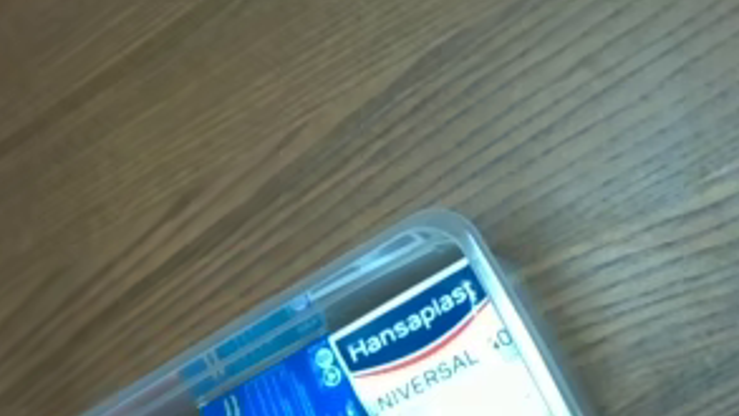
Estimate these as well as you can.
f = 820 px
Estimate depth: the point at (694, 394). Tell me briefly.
Somewhere near 13.6 inches.
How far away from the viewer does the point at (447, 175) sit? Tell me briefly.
Depth: 15.8 inches.
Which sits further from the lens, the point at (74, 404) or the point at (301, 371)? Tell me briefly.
I'd go with the point at (74, 404).
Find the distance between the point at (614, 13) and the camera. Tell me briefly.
It's about 14.8 inches away.
